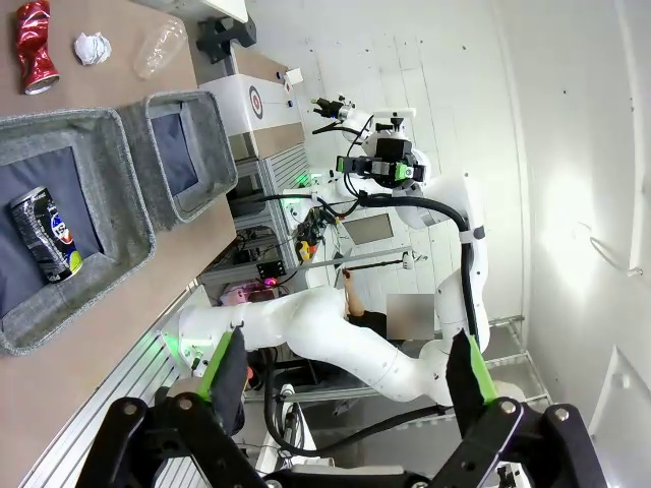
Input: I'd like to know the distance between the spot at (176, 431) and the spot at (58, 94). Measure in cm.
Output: 53.2 cm
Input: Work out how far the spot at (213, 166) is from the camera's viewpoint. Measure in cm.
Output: 79.8 cm
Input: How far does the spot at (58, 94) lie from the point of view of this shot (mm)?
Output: 393 mm
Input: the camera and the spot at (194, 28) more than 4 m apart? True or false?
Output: false
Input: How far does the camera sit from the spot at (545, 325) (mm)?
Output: 3097 mm
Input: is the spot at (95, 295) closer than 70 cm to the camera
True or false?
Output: true
